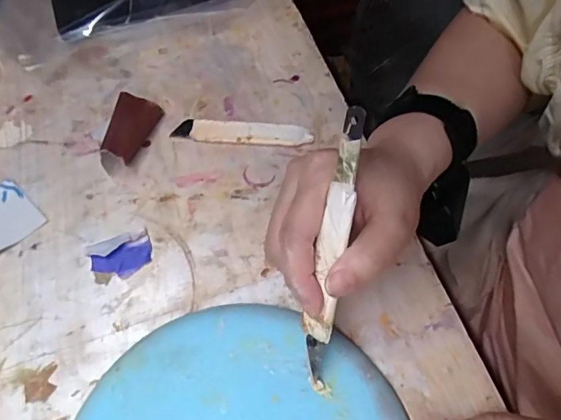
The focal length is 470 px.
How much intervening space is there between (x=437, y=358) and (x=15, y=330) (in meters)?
0.25

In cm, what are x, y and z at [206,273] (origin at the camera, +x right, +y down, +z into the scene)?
(-4.7, 4.1, 29.9)

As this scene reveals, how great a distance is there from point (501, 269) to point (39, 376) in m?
0.39

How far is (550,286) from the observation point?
1.151 ft

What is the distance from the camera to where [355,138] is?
22.1 centimetres

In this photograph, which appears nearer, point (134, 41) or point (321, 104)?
point (321, 104)

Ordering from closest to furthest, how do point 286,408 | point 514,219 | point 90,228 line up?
point 286,408 → point 90,228 → point 514,219

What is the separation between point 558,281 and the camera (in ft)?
1.13

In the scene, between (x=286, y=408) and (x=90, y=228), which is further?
(x=90, y=228)

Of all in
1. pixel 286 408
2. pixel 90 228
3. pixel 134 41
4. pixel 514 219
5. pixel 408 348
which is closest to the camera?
pixel 286 408

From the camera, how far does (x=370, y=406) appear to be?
0.790 feet

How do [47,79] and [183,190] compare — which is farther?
[47,79]

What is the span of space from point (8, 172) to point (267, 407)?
0.840 feet

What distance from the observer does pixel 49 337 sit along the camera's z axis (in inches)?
11.19

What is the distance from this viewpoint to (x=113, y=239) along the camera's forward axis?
31.3cm

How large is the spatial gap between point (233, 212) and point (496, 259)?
0.27 m

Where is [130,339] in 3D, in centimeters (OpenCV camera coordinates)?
(-9.0, 7.8, 28.1)

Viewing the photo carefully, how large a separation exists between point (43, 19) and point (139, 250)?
260 mm

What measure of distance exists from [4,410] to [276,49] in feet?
1.05

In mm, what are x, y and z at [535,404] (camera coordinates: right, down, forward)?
(205, 156, 376)

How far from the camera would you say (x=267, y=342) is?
0.855ft

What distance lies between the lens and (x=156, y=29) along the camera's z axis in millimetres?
406

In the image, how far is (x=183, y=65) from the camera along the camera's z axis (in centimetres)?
39.5
